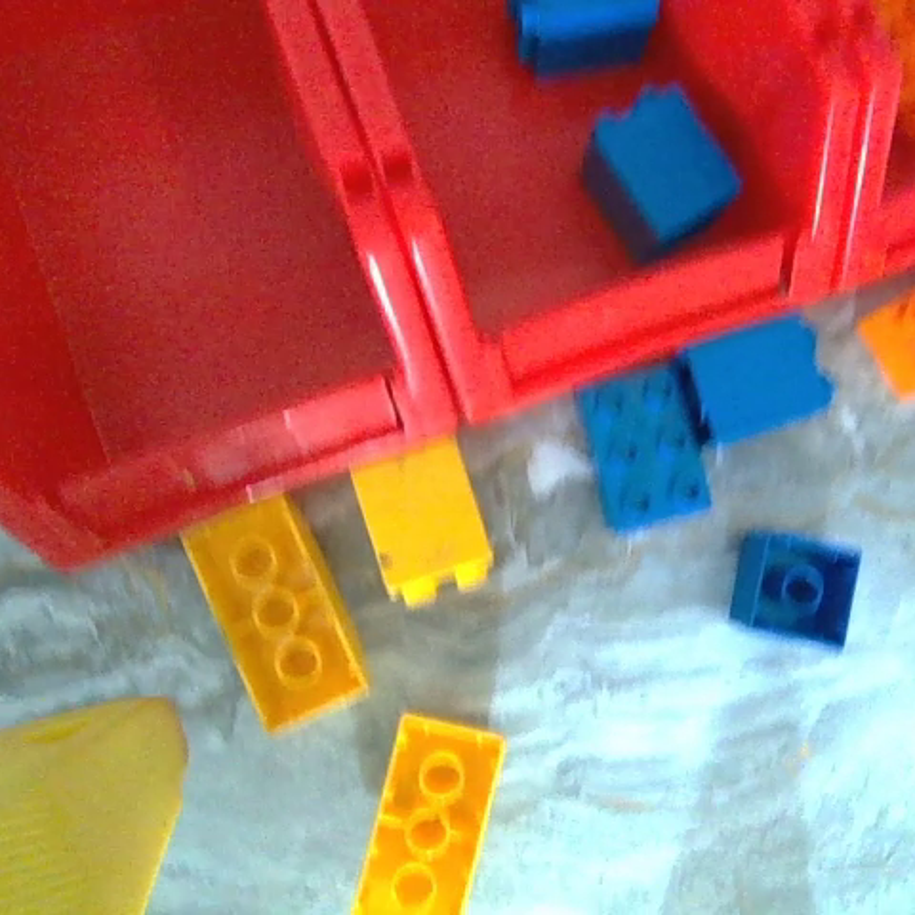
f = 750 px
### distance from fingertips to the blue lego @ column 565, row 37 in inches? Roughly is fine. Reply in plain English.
Around 9 inches to the blue lego @ column 565, row 37.

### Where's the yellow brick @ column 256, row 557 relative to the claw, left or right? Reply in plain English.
Left, I think.

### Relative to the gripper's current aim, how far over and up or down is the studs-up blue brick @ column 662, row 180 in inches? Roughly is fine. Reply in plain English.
Correction is 1 inch to the right and 2 inches up.

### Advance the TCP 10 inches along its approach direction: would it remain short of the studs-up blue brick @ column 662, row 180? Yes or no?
no

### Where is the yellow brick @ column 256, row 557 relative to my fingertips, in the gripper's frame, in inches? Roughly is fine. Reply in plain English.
In the end effector's frame, the offset from the fingertips to the yellow brick @ column 256, row 557 is 3 inches left, 2 inches down and 5 inches forward.

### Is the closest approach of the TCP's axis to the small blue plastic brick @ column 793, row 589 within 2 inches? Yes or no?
no

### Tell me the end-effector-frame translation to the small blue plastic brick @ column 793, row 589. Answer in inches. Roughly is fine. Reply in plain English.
The hand-frame displacement from the fingertips to the small blue plastic brick @ column 793, row 589 is 3 inches right, 3 inches down and 5 inches forward.

